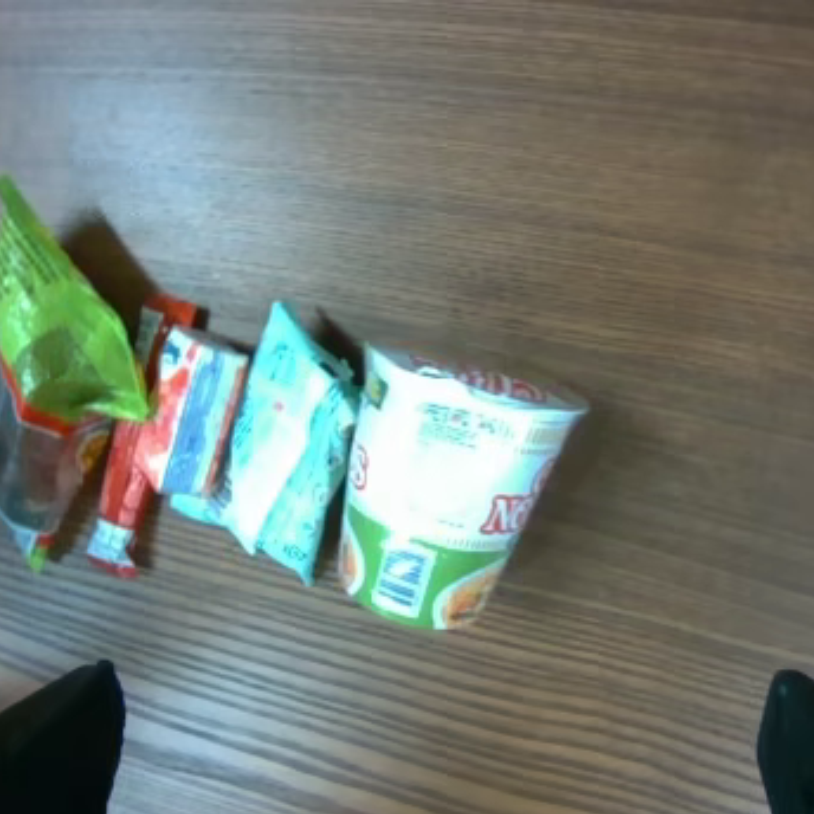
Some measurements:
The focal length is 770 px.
Input: To swap the barcode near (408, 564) and the red-edged packet near (166, 450), which way should someone at the camera slide the red-edged packet near (166, 450), right or left?
Output: right
Input: Suppose the red-edged packet near (166, 450) gets towed away from the barcode. Which side of the red-edged packet near (166, 450) is at the back, left or right?
Output: right
